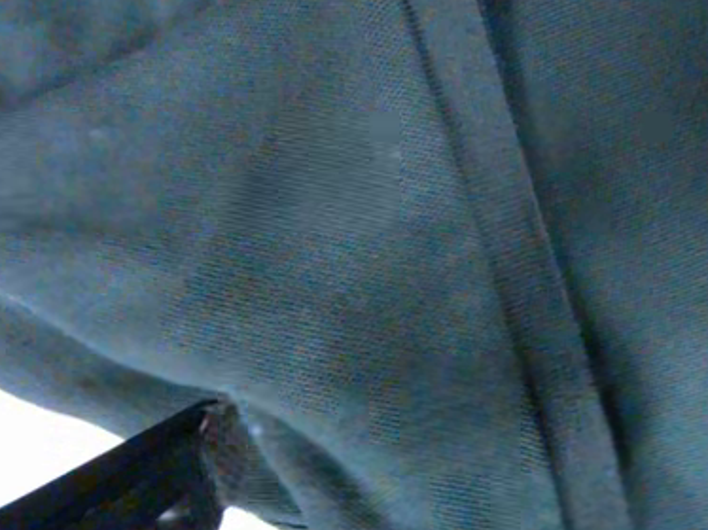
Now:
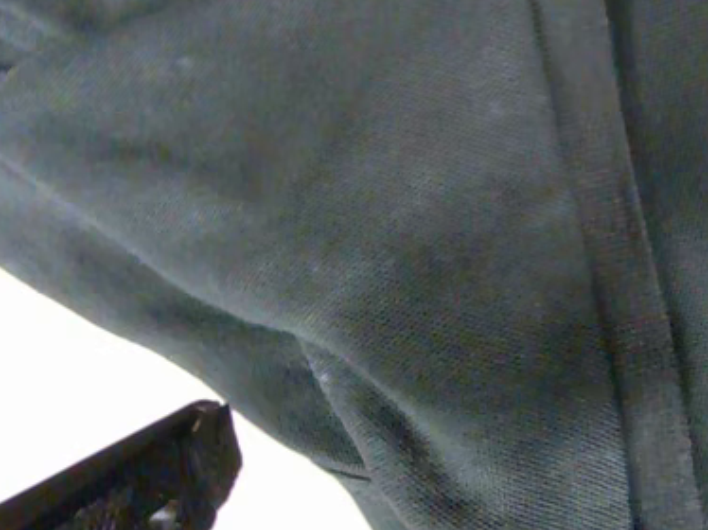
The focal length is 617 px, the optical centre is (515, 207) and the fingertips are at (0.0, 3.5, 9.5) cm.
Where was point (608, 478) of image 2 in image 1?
[539, 502]
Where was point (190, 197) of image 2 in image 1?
[109, 266]
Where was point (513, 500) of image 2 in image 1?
out of view
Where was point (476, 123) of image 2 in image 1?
[379, 170]
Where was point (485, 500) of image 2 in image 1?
out of view
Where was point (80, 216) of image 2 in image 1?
[2, 295]
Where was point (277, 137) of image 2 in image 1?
[190, 199]
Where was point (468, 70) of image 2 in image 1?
[366, 120]
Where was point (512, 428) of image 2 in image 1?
[437, 463]
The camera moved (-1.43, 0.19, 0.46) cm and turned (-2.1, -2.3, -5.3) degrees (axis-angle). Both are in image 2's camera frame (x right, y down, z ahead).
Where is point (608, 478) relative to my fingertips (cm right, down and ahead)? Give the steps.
Match in image 1: (539, 502)
Lens distortion: small
With the camera's turn undone = (539, 502) rotated by (2.1, 2.3, 5.3) degrees = (537, 477)
Shift in x = 537 − 608 = -71 px
Pixels from centre = 537 − 515 = 22 px
Depth = (focal length × move right − pixels from centre × move ahead) / shift = (617 × (-1.43) − 22 × 0.46) / (-71) = (-882.31 − 10.12) / (-71) = -892.43 / (-71) = 12.6 cm
Right of the camera = (x − centre x) × depth / focal length = (608 − 515) × 12.6 / 617 = 1.9 cm
Down from the camera = (y − centre y) × depth / focal length = (478 − 207) × 12.6 / 617 = 5.5 cm
Offset = (right, down, depth) − fingertips = (1.9, 5.5, 12.6) − (0.0, 3.5, 9.5) = (1.9, 2.0, 3.1) cm
Would the fingertips close on that exact spot? no
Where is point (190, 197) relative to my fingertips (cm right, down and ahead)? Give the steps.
Match in image 1: (109, 266)
Lens distortion: small
With the camera's turn undone = (109, 266) rotated by (2.1, 2.3, 5.3) degrees = (142, 207)
Shift in x = 142 − 190 = -48 px
Pixels from centre = 142 − 515 = -373 px
Depth = (focal length × move right − pixels from centre × move ahead) / shift = (617 × (-1.43) − (-373) × 0.46) / (-48) = (-882.31 − (-171.58)) / (-48) = -710.73 / (-48) = 14.8 cm
Right of the camera = (x − centre x) × depth / focal length = (190 − 515) × 14.8 / 617 = -7.8 cm
Down from the camera = (y − centre y) × depth / focal length = (197 − 207) × 14.8 / 617 = -0.2 cm
Offset = (right, down, depth) − fingertips = (-7.8, -0.2, 14.8) − (0.0, 3.5, 9.5) = (-7.8, -3.7, 5.3) cm
Would the fingertips close on that exact spot? no
